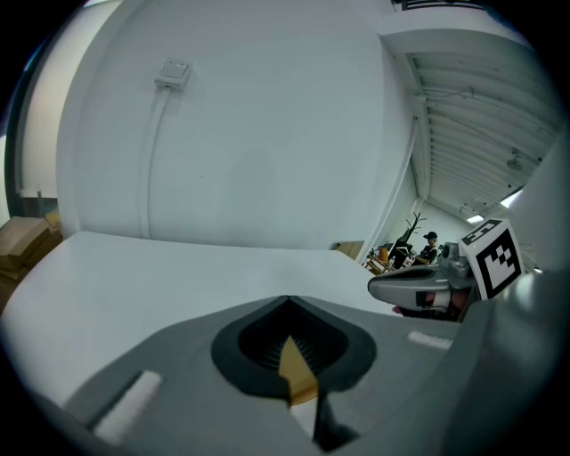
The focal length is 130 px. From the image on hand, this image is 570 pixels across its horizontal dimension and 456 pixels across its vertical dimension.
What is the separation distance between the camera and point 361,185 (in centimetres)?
82.1

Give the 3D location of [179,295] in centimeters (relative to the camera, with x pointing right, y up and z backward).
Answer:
(-22.1, -13.5, -21.6)

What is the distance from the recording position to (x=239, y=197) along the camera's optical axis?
44.9 cm

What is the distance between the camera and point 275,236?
24.37 inches

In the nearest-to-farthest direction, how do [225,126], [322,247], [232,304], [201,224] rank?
1. [232,304]
2. [225,126]
3. [201,224]
4. [322,247]

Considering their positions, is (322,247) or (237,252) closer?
(237,252)

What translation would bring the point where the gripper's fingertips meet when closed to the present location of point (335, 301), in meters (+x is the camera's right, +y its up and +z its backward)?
(0.132, -0.154, -0.237)

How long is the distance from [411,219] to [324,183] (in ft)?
14.23

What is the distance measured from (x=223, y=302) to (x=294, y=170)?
1.654 ft

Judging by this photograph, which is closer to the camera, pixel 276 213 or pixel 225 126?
pixel 225 126

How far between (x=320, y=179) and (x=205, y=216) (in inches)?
20.29

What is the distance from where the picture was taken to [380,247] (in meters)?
2.50

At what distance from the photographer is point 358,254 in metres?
1.33

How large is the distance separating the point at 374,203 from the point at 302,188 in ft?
2.85

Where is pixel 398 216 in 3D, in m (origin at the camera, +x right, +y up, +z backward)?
(2.403, 0.278, -2.385)

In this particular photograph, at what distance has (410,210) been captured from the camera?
118.13 inches

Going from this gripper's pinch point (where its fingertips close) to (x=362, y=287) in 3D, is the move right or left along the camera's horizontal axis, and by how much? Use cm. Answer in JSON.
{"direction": "right", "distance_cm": 27.6}

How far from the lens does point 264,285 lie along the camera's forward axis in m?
0.33

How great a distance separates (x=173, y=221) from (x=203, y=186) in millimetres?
153

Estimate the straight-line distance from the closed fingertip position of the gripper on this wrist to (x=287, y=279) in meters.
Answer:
0.29

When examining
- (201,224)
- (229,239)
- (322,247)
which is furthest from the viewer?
(322,247)

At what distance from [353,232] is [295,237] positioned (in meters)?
0.63

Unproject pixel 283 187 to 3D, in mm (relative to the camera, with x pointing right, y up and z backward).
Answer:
(-12, 171, -525)

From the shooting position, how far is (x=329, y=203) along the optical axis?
724 millimetres

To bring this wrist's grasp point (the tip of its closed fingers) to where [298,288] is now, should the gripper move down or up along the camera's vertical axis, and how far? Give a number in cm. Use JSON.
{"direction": "down", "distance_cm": 11.3}

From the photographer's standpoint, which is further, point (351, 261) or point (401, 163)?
point (401, 163)

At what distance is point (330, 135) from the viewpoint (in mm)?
519
